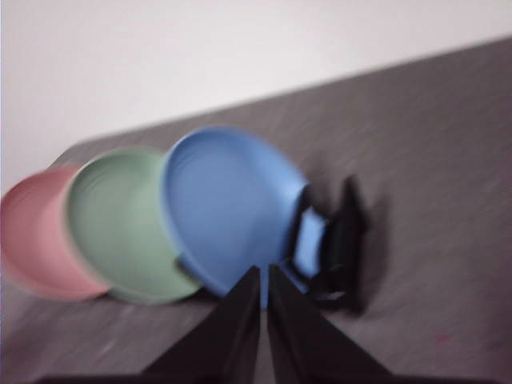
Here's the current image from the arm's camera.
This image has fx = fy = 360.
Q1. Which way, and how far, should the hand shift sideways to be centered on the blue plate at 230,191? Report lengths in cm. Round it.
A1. left 4 centimetres

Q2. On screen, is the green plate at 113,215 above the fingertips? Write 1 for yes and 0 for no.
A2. 1

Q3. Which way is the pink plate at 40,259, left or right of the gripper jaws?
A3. left

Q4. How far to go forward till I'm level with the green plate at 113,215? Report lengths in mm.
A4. 287 millimetres

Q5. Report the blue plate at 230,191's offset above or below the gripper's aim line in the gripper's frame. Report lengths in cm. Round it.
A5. down 7 centimetres

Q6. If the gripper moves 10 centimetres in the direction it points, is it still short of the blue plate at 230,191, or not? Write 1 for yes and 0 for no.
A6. 1

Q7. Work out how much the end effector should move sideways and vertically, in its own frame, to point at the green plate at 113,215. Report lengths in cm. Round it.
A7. left 18 centimetres, down 11 centimetres

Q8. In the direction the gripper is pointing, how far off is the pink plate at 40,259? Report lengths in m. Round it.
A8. 0.29 metres

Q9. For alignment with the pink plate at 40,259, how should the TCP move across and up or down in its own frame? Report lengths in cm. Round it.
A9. left 28 centimetres, down 18 centimetres

